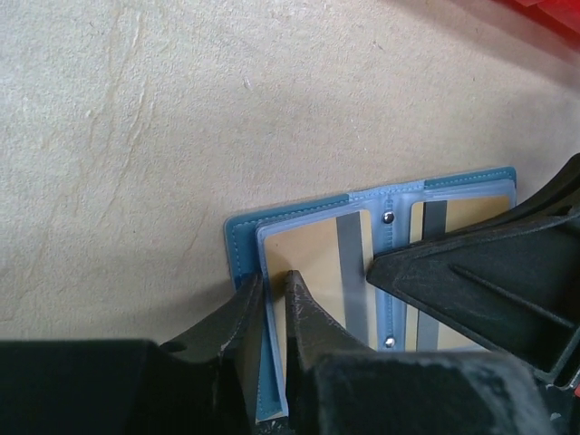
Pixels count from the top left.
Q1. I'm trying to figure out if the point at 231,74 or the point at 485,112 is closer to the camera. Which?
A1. the point at 231,74

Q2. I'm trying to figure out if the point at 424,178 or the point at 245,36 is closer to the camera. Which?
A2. the point at 245,36

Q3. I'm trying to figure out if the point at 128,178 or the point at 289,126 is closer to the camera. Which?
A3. the point at 128,178

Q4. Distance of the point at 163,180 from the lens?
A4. 12.9 cm

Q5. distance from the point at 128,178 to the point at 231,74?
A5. 5.3 cm

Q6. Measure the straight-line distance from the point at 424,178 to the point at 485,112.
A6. 5.2 cm

